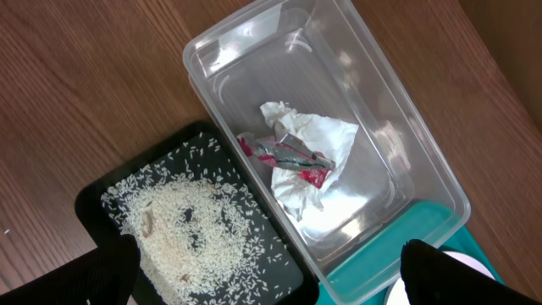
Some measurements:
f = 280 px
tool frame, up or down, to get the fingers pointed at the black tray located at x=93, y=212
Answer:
down
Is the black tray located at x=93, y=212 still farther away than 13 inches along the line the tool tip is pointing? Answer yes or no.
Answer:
no
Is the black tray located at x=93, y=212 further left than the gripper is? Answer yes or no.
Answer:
yes
